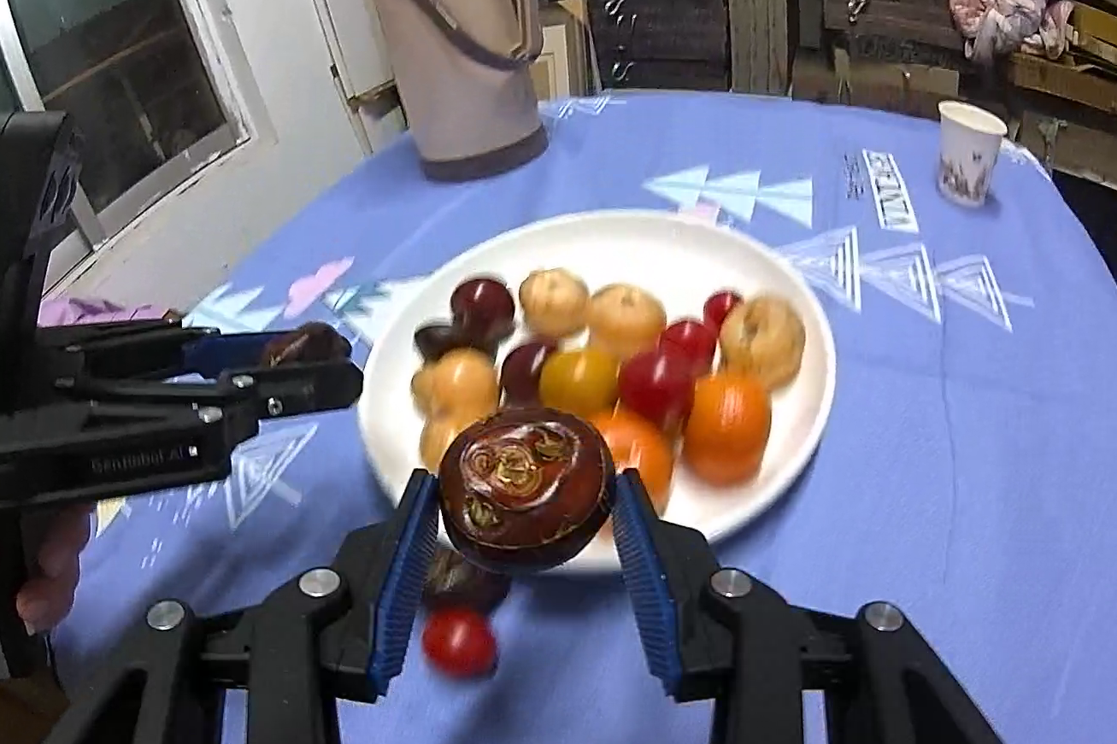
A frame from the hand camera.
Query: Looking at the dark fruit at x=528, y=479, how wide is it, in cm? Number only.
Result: 4.0
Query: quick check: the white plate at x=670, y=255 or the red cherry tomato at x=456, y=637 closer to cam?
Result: red cherry tomato
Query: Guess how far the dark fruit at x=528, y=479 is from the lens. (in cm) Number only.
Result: 11.2
